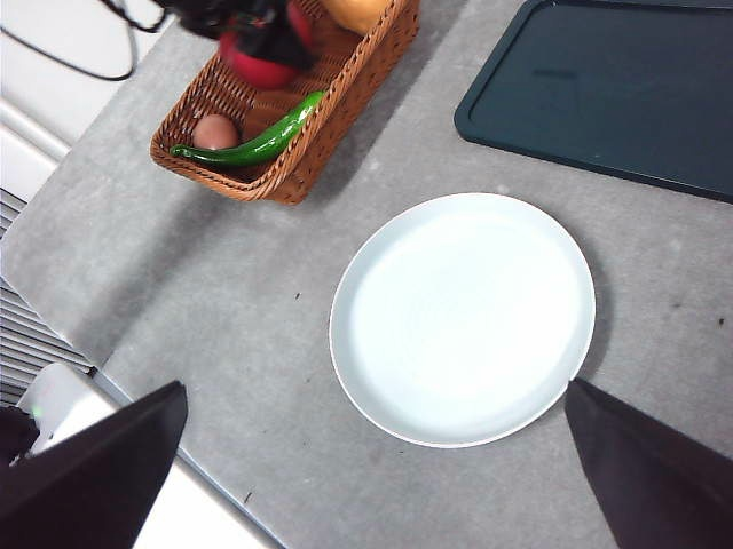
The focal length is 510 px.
What depth does the camera see the green pepper @ (258,142) at? Give it in millimeters. A rough figure will do. Answer in a sentence.

The camera is 498 mm from the green pepper @ (258,142).

What depth does the camera see the white plate @ (464,315) at? Give it in millimeters. A rough figure will do. Answer in a sentence.

The camera is 363 mm from the white plate @ (464,315).

What depth does the camera see the tomato @ (261,71) at? Give it in millimeters. A rough figure will do. Answer in a sentence.

The camera is 486 mm from the tomato @ (261,71).

What depth does the camera see pixel (353,170) at? Give it in millimeters. A rough figure will do. Answer in a sentence.

The camera is 479 mm from pixel (353,170).

